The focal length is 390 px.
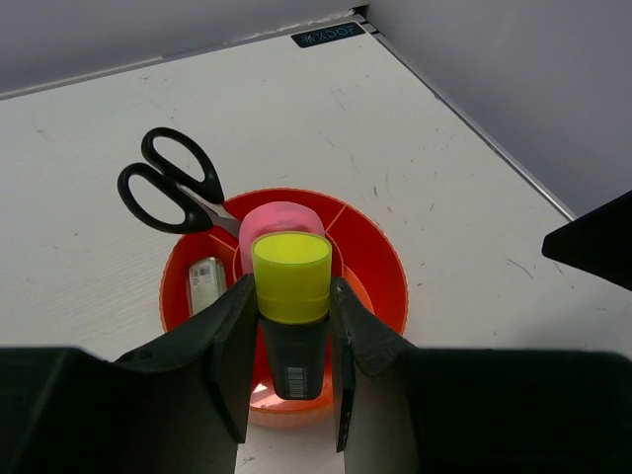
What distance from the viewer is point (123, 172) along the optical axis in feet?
0.70

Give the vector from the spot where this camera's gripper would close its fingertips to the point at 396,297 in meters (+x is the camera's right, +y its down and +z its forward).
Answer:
(0.062, 0.020, 0.102)

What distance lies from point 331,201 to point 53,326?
0.24m

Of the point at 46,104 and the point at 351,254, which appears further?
the point at 46,104

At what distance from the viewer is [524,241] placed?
15.18 inches

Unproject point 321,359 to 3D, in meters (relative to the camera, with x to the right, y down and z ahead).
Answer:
(0.006, 0.051, 0.166)

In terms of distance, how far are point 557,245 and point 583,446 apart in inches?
8.18

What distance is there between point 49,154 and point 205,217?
10.26 inches

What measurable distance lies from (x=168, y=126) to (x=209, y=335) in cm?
39.4

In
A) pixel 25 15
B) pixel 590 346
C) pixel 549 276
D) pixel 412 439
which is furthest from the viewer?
pixel 25 15

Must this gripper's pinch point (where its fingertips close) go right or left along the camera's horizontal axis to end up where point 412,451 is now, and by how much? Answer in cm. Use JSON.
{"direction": "right", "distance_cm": 1.8}

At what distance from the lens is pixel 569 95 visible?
1.349 feet

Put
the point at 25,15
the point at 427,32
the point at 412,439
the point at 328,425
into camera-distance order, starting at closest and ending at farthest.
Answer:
1. the point at 412,439
2. the point at 328,425
3. the point at 25,15
4. the point at 427,32

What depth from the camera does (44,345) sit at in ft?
0.96

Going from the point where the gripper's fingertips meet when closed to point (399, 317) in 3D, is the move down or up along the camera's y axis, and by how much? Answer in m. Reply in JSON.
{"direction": "down", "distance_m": 0.030}

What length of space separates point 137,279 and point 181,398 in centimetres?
29.0

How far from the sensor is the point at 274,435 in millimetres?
274

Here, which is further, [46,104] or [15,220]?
[46,104]

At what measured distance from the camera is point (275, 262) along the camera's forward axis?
4.81 inches

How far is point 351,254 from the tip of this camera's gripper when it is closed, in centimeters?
15.6

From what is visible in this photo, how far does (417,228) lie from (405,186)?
54mm

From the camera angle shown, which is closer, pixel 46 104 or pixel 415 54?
pixel 46 104

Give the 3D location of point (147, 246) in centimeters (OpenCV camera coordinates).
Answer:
(-14.4, 0.5, 34.7)

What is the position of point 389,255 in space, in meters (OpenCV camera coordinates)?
(0.054, 0.010, 0.257)

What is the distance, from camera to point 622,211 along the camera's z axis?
17.7cm

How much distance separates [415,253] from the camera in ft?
1.20

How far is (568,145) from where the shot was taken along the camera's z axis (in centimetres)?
43.0
